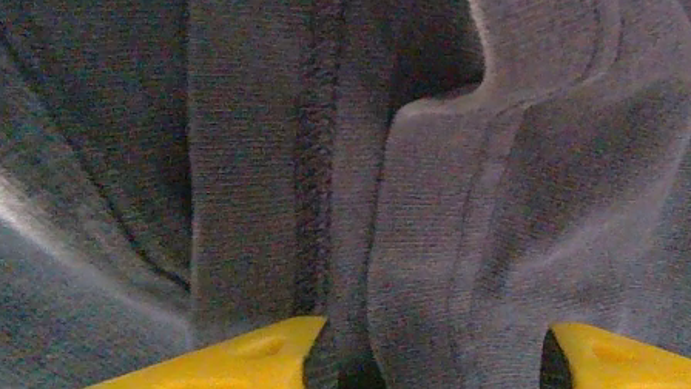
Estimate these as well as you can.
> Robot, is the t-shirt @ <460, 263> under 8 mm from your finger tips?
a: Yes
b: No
b: No
